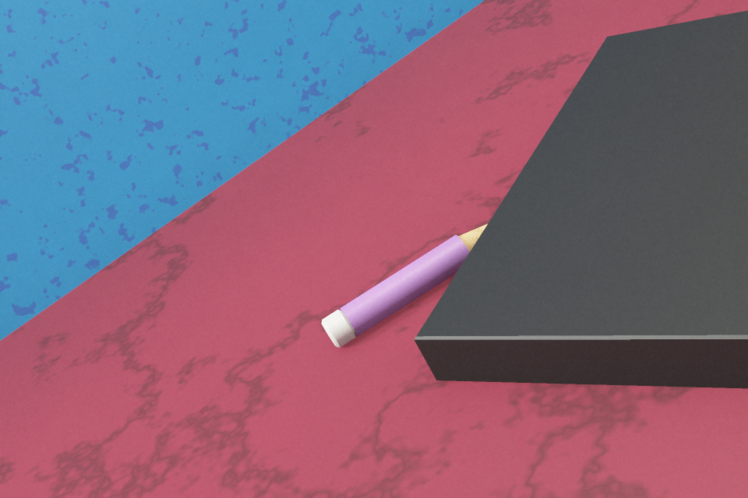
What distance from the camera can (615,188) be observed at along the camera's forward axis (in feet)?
1.265

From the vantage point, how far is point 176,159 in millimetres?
733

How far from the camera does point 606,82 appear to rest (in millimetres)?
452

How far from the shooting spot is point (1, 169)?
68.1cm

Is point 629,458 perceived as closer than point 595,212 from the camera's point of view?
Yes

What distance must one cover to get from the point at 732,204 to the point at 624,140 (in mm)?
69

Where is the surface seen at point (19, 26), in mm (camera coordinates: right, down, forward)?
(-210, -132, 665)

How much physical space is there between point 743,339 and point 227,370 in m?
0.213

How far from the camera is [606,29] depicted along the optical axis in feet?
1.780

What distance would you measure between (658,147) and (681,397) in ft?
0.357

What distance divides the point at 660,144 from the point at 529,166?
0.168ft

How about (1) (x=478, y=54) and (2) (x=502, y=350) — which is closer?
(2) (x=502, y=350)

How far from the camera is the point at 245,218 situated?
0.551m

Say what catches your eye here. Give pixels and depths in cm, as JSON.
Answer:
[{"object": "marker", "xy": [400, 289], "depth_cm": 41.6}]

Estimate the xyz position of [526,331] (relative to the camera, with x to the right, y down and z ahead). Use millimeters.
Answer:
(47, 25, 343)

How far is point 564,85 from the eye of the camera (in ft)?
1.687

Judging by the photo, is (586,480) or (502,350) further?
(502,350)

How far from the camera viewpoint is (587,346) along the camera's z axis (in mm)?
330
